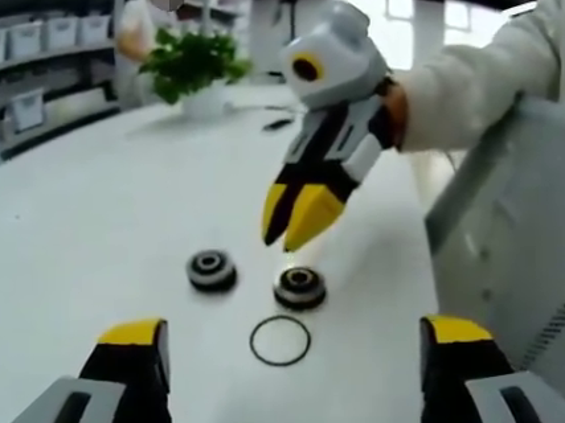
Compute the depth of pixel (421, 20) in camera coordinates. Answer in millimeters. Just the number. 3536
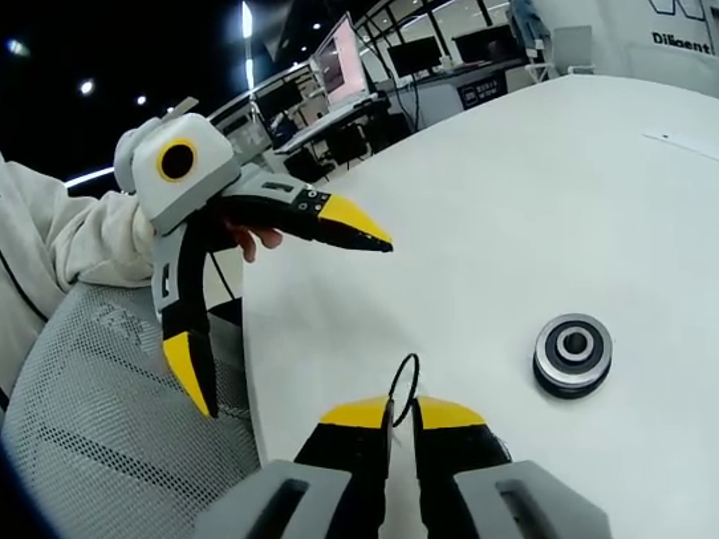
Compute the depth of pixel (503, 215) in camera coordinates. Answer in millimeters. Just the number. 232
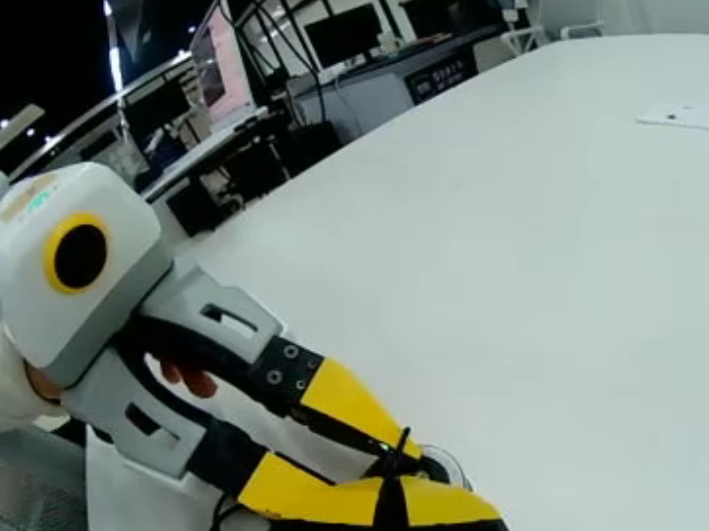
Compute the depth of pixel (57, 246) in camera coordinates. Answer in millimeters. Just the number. 110
